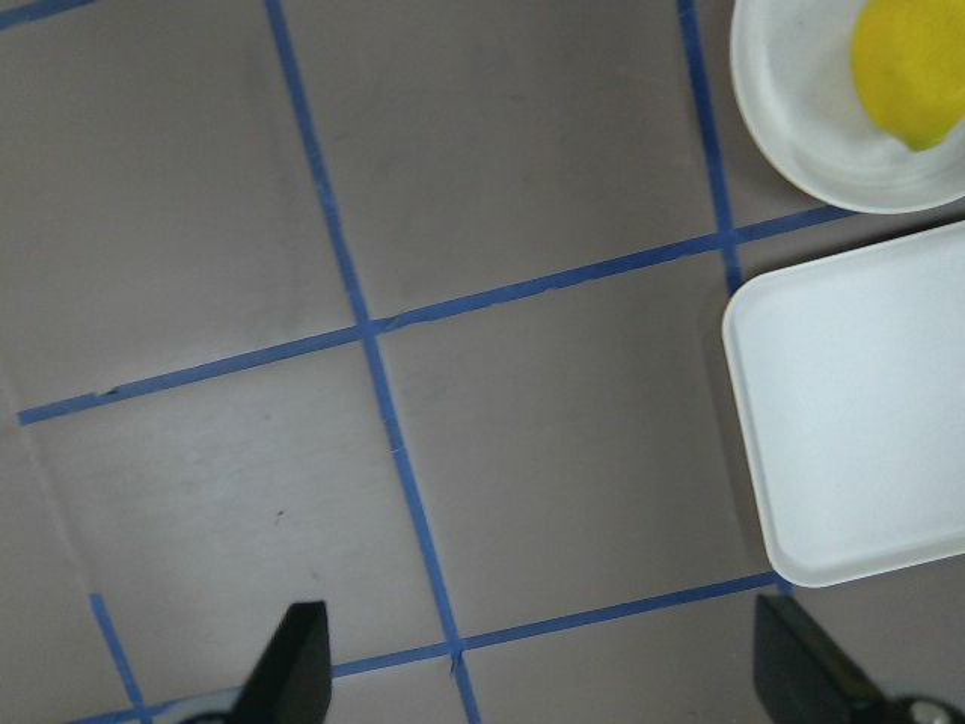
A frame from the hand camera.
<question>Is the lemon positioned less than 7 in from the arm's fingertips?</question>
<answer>No.</answer>
